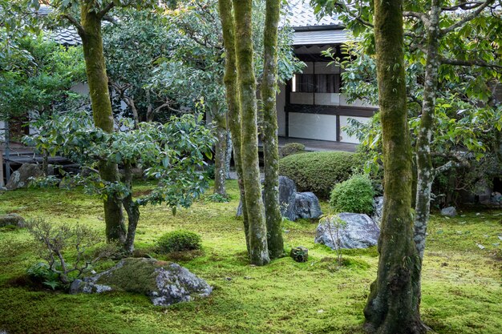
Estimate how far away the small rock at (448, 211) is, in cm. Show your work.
Endpoints: (440, 211), (456, 212)
True span: about 37.4 cm
Span in pixels = sqrt((456 - 440)^2 + (212 - 211)^2) = 16 px
Focal length: about 590 px
Distance = focal length * true span / span in pixels = 590 * 37.4 / 16 = 1379.1 cm
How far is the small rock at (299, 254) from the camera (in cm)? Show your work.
Endpoints: (289, 255), (308, 255)
True span: about 26.6 cm
Span in pixels = 308 - 289 = 19 px
Distance = focal length * true span / span in pixels = 590 * 26.6 / 19 = 826.0 cm
